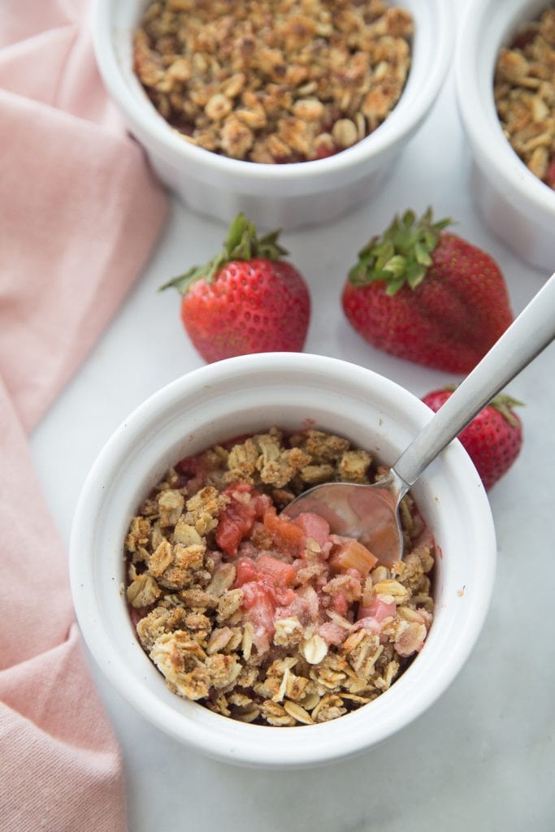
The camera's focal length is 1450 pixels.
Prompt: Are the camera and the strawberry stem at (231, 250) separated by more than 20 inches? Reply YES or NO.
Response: NO

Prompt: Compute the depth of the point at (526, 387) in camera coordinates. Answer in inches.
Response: 15.0 inches

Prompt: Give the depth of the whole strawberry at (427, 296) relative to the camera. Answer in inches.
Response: 14.2 inches

